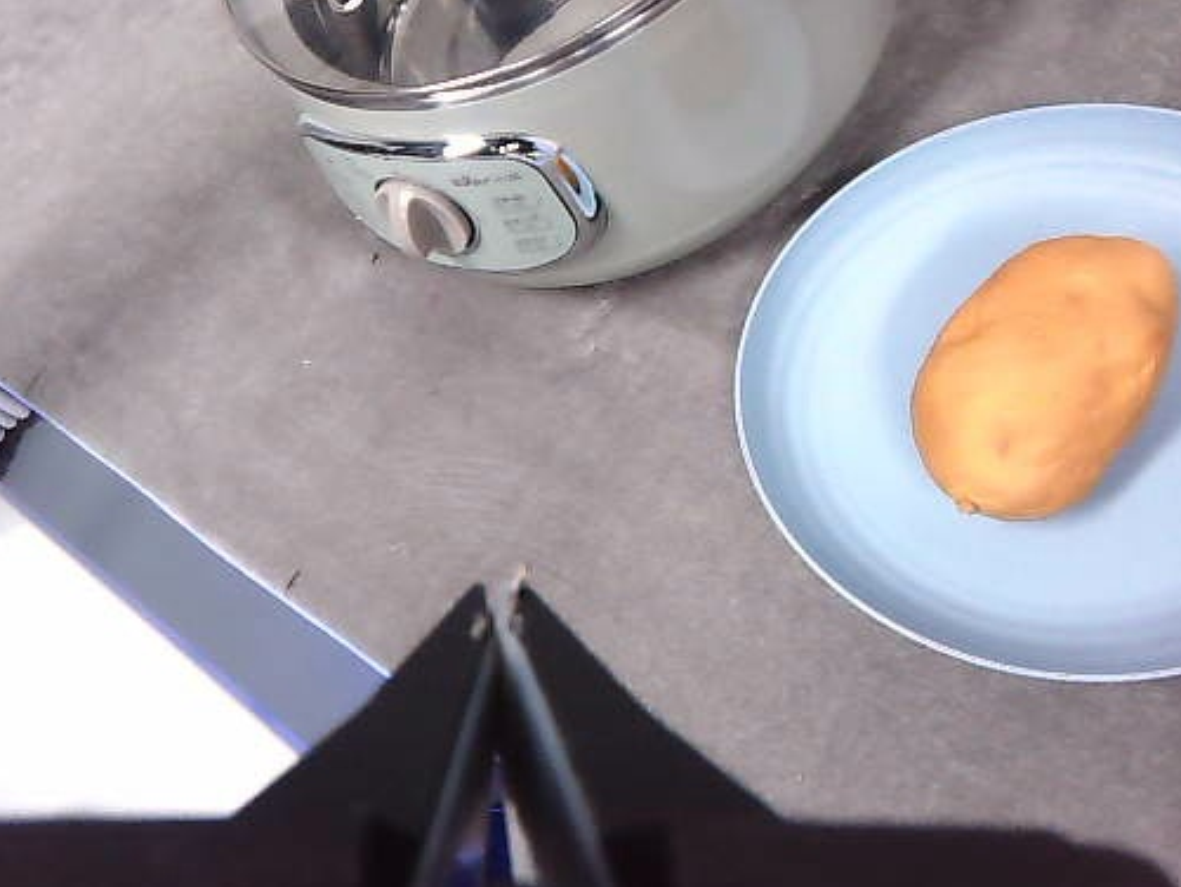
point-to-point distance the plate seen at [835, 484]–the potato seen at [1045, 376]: 8.4 cm
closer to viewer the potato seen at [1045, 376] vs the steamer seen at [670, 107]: the potato
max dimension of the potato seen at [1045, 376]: 9.4 cm
